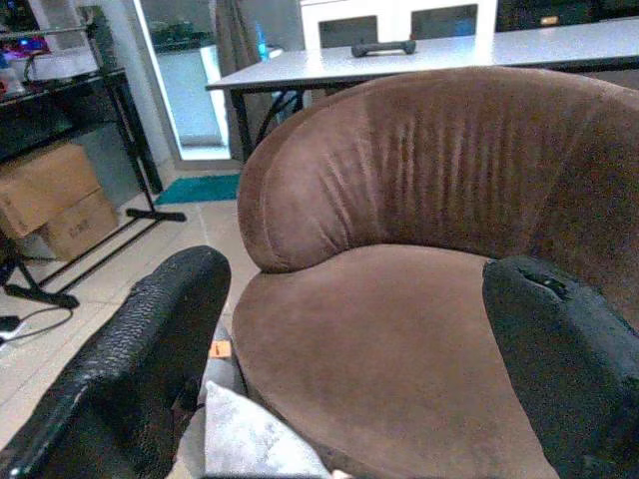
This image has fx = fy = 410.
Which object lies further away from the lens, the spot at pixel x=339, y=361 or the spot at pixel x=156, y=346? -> The spot at pixel x=339, y=361
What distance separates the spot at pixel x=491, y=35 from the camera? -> 135.7cm
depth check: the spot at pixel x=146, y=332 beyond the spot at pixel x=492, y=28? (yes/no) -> No
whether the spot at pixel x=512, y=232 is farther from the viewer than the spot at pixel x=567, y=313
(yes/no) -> Yes
